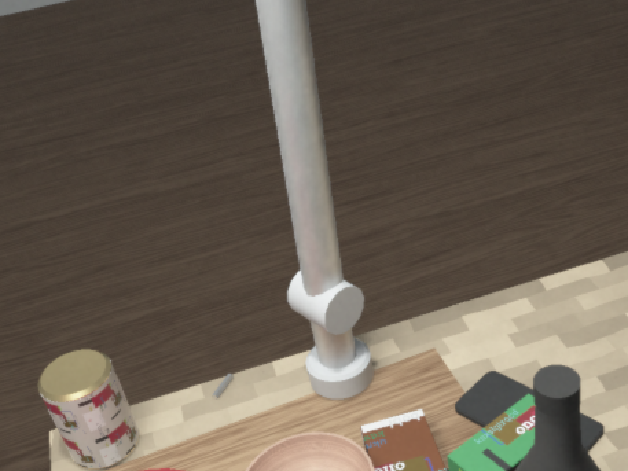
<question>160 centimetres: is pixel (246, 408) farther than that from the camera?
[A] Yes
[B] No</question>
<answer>B</answer>
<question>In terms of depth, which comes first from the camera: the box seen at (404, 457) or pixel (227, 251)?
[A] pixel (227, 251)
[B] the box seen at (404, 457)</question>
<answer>B</answer>
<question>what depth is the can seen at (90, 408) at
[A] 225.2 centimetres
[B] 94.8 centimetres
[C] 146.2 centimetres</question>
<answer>B</answer>
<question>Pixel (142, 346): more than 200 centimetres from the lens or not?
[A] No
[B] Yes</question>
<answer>B</answer>
